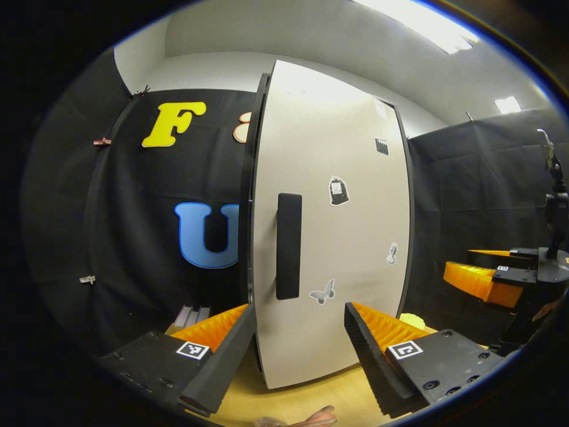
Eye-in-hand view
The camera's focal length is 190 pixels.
(1) How far is it from point (421, 161) over to point (164, 112) (mm)?
Solution: 1601
(2) Compute the depth of point (239, 312) in camera coordinates. I need it in mm.
Solution: 126
(3) Figure out whether point (421, 161) or point (215, 134) is nearer the camera.
Solution: point (215, 134)
(4) Please report the distance between the lens and point (164, 112). I need it in mm.
Solution: 701
(5) how far past point (224, 335) is point (436, 187), depth-wise
I need it in mm.
Solution: 811
(6) Tell me the distance from the viewpoint to point (429, 282). I need it in mm.
Solution: 832
